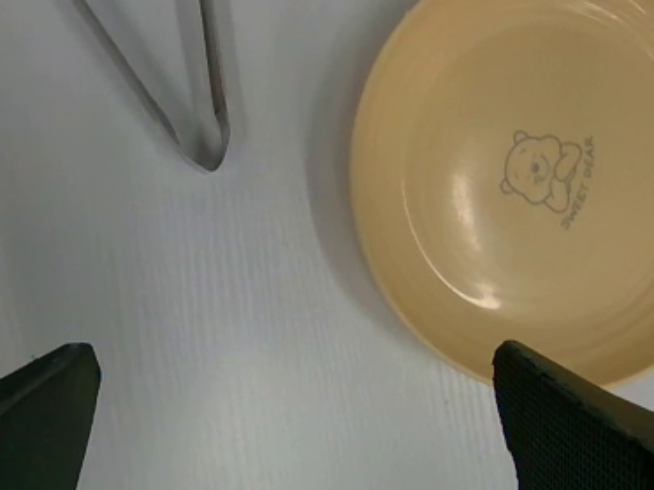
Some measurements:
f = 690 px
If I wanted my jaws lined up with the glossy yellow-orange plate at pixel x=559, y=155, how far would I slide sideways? 5 in right
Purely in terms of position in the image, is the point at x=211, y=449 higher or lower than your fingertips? lower
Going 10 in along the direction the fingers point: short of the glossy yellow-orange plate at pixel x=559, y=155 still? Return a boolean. false
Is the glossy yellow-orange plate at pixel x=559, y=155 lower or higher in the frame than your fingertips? higher
